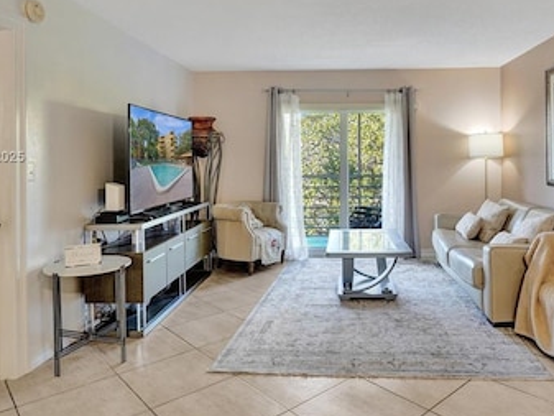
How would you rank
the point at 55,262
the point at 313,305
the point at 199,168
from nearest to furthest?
the point at 55,262 → the point at 313,305 → the point at 199,168

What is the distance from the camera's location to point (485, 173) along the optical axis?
4.62 meters

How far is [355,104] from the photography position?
15.9 feet

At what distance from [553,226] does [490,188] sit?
72.3 inches

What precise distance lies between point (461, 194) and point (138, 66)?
3.92 meters

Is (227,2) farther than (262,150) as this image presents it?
No

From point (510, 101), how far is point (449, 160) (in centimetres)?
101

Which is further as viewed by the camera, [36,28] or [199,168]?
[199,168]

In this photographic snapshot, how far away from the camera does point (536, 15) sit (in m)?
2.65

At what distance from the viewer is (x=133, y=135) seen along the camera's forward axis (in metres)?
3.29

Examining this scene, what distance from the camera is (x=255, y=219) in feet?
15.8

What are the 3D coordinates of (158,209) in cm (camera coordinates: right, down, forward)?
(-102, -2, 384)

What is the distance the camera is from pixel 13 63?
8.11 ft

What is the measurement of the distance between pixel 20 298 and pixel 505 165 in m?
4.74

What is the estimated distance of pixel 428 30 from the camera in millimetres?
3100

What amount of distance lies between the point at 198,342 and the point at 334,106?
10.5 ft

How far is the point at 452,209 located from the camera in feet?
15.6

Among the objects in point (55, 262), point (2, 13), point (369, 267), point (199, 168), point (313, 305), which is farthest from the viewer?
point (199, 168)

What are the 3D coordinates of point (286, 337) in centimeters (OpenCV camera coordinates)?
(11, 90, 297)

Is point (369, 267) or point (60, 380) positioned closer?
point (60, 380)

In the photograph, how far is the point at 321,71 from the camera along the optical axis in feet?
15.8

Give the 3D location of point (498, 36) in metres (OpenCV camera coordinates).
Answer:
(2.08, -1.59, 3.21)

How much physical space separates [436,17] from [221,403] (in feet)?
9.78
